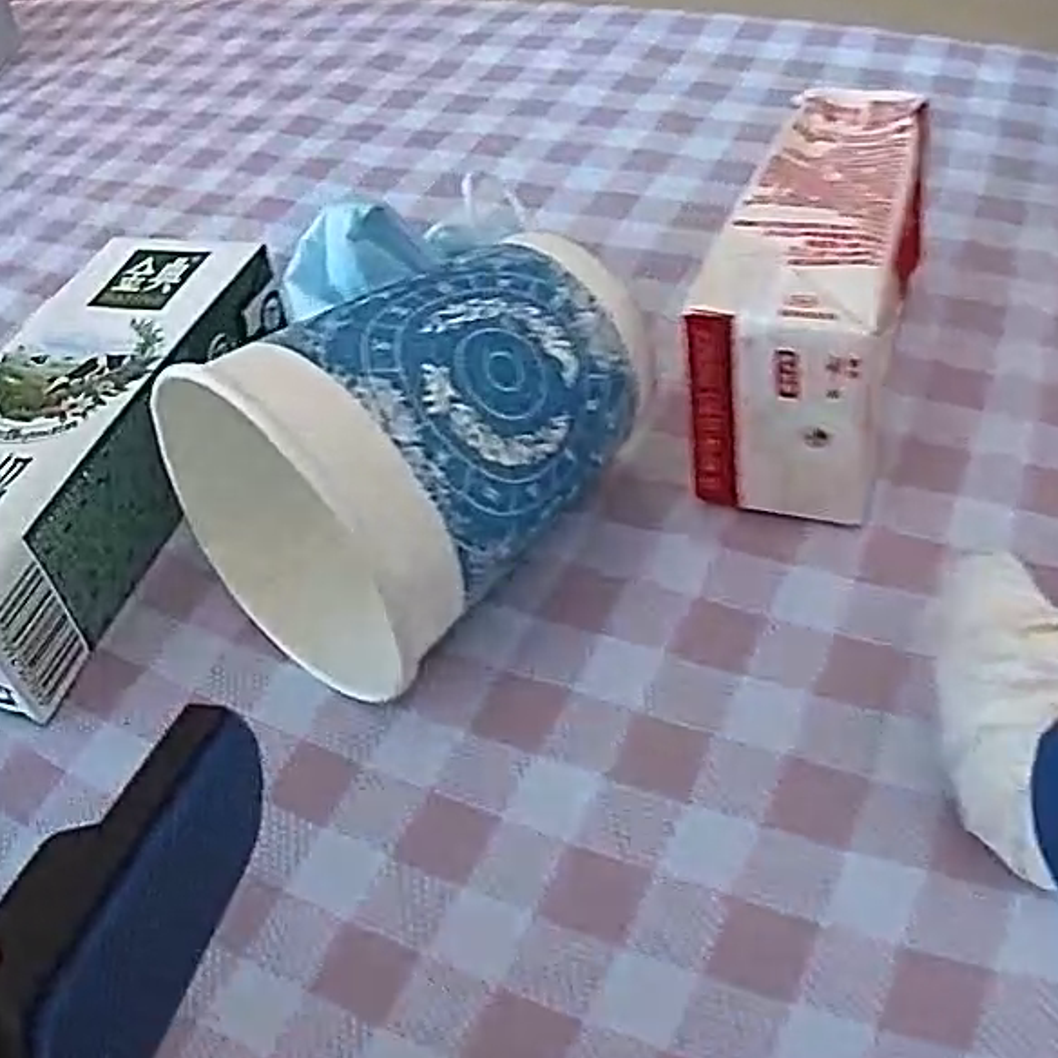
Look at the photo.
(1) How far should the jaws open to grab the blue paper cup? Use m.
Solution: That'd be about 0.059 meters.
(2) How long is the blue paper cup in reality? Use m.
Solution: Estimated 0.096 meters.
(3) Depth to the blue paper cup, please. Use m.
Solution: The blue paper cup sits about 0.176 meters away.
